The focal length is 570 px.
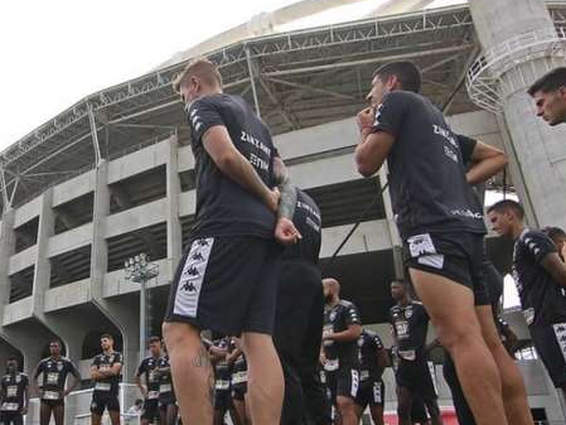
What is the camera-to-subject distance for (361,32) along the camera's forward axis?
2661 cm

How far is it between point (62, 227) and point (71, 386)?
1020 inches

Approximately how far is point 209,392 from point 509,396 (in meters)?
1.50

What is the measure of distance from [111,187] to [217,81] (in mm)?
29259

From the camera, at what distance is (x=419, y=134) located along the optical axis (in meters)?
2.98

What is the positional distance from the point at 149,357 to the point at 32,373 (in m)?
27.0

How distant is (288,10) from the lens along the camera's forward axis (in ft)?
120

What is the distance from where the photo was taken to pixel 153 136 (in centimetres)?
3354

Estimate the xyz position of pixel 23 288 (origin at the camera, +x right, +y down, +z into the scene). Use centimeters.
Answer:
(-1696, 490, 3785)

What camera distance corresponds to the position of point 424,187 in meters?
2.83

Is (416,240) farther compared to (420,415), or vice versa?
(420,415)

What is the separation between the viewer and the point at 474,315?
2583 millimetres

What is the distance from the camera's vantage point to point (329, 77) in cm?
2995

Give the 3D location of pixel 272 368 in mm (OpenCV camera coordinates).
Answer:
(-47, 721, 2698)

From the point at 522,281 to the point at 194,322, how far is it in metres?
3.14

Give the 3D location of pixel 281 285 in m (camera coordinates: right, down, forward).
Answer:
(-0.01, 0.49, 3.93)

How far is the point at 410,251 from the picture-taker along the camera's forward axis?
2.71m

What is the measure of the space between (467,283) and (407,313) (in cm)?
444

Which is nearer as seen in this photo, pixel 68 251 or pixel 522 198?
pixel 522 198

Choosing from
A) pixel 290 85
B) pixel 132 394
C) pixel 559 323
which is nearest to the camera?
pixel 559 323

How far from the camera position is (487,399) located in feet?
7.95

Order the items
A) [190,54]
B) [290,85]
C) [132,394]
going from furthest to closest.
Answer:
[190,54] > [290,85] > [132,394]

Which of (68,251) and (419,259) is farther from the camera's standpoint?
(68,251)
